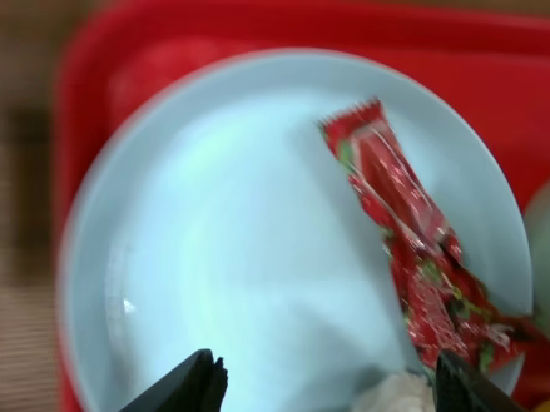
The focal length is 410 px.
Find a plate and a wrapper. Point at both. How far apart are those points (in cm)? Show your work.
Plate: pixel (223, 258), depth ≈ 16.5 cm
Wrapper: pixel (455, 321), depth ≈ 17.6 cm
Gap in the image plane ≈ 10.2 cm
Depth gap = 17.6 - 16.5 = 1.1 cm
Straight-line distance = √(gap in the image plane² + depth gap²) = √(10.2² + 1.1²) = 10.3 cm
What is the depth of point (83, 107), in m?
0.155
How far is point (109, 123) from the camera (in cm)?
16.5
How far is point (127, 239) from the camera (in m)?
0.153
